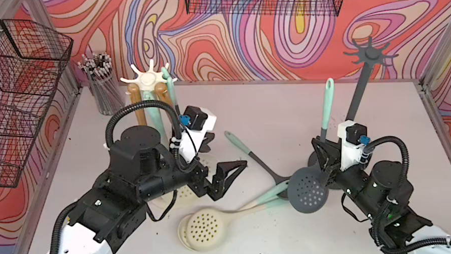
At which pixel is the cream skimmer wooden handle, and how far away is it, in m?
(161, 90), 0.650 m
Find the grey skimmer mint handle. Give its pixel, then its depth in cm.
(170, 82), 67.5 cm
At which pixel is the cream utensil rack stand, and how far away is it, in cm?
(149, 79), 67.7 cm
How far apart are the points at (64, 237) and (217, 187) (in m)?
0.23
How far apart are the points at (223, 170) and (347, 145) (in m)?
0.25
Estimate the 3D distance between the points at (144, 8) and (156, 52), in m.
0.15
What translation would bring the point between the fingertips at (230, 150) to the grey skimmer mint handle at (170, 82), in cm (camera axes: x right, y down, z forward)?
-11.0, -12.5, -1.4
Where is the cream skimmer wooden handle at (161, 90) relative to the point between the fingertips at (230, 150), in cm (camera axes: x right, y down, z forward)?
-12.2, -10.9, -3.8
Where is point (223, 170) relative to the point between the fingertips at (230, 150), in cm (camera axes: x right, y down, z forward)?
-1.1, 2.3, -10.0
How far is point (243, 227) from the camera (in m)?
0.92
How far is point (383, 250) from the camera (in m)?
0.62
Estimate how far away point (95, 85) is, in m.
1.04
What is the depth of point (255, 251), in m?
0.88
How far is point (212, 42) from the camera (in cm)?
114.5
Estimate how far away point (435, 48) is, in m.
1.17
